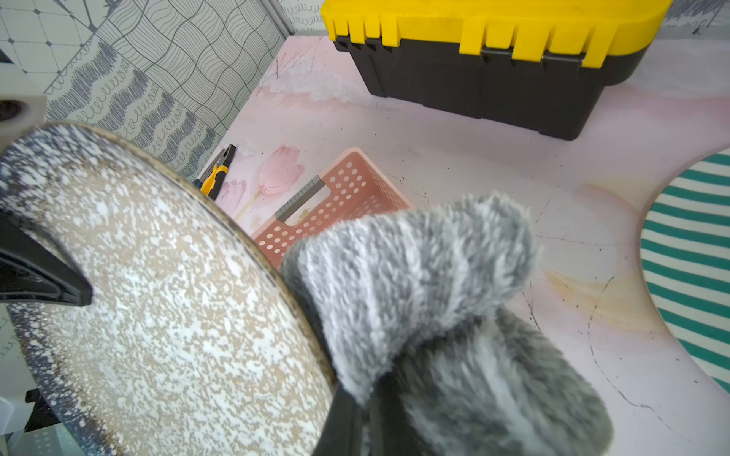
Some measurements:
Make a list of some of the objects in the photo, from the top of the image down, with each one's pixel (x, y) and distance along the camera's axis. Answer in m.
1. black and yellow toolbox: [543, 66]; 0.228 m
2. yellow and black pliers: [210, 182]; 0.570 m
3. pink plastic basket: [358, 189]; 0.386 m

